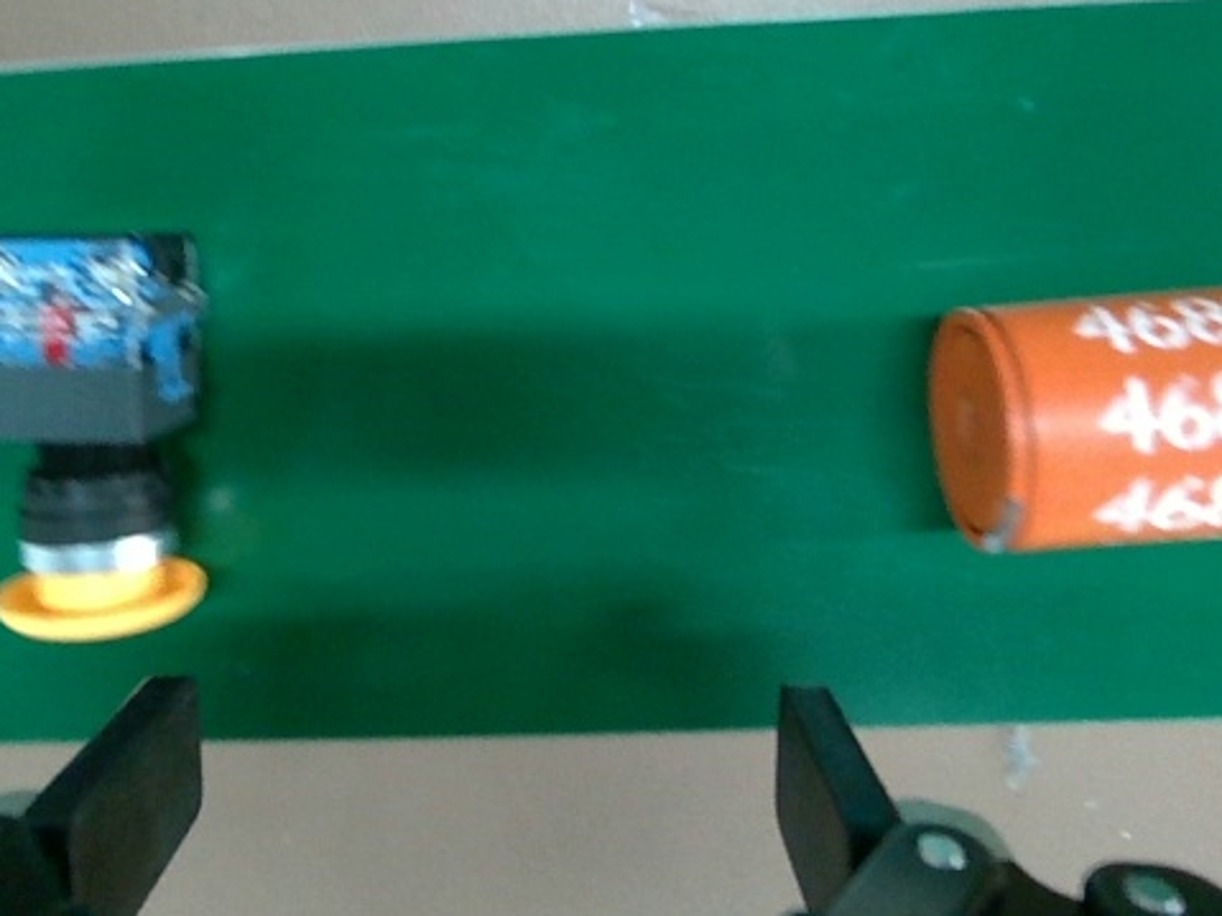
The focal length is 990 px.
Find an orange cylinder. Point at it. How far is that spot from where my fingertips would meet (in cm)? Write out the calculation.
Where the fingertips would meet: at (497, 710), depth ≈ 16.4 cm
Orange cylinder: at (1205, 412), depth ≈ 16.4 cm
Forward = object depth − fingertip depth = 16.4 − 16.4 = 0.0 cm
Right of the fingertips ≈ 11.8 cm
Down from the fingertips ≈ -5.0 cm
Distance = √(forward² + right² + down²) = √(0.0² + 11.8² + (-5.0)²) = 12.8 cm
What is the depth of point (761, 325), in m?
0.199
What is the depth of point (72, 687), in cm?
21.9
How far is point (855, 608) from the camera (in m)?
0.207
